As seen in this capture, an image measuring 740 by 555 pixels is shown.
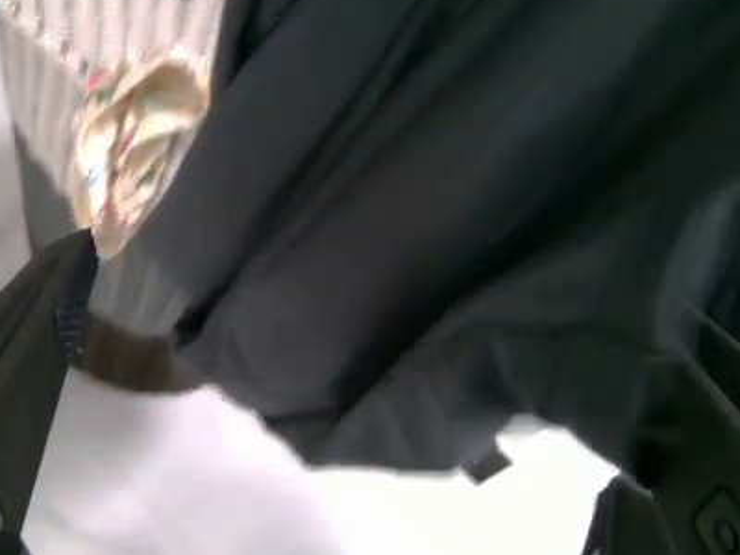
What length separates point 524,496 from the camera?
3.490 feet

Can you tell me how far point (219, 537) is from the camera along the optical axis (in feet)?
2.47

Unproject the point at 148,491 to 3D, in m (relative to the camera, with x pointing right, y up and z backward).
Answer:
(-0.282, -0.275, -0.741)

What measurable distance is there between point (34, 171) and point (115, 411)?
35.0cm

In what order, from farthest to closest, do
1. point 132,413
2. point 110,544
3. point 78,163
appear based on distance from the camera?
point 132,413 > point 110,544 > point 78,163

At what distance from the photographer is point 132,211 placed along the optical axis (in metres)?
0.50

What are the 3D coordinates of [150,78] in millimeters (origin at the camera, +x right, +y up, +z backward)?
(-159, 145, -416)

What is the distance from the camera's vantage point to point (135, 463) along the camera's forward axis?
755 mm

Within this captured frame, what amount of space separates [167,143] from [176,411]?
1.603ft

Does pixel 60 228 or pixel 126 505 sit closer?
pixel 60 228

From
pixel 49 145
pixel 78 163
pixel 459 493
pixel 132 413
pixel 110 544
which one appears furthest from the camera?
pixel 459 493

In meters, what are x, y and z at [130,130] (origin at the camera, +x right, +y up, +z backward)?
(-0.180, 0.111, -0.430)

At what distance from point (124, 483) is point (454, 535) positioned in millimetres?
498

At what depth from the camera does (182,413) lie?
2.730 ft

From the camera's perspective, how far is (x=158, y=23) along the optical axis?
69.9cm

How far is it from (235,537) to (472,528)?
38.9 cm

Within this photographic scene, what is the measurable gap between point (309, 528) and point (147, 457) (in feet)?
0.80

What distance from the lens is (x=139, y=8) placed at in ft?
2.20

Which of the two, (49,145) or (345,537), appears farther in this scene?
(345,537)

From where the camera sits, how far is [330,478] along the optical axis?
89.0 cm

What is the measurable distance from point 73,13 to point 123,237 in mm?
312

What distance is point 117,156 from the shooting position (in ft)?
1.44

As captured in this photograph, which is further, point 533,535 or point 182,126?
point 533,535
